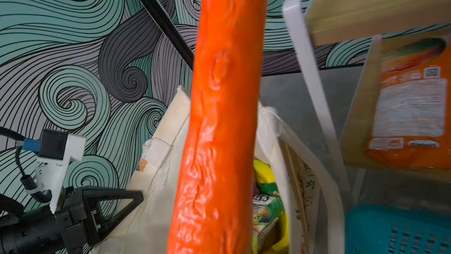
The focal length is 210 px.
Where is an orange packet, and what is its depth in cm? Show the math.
Pixel: (424, 102)
Edge pixels: (427, 37), (427, 167)
Apparent span = 167 − 37 = 130 px
Physical span ≈ 14.6 cm
Distance from the camera = focal length × physical span / apparent span = 210 × 14.6 / 130 = 23.6 cm
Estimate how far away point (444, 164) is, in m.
0.197
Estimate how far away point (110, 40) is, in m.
0.606
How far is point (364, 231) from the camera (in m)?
0.280
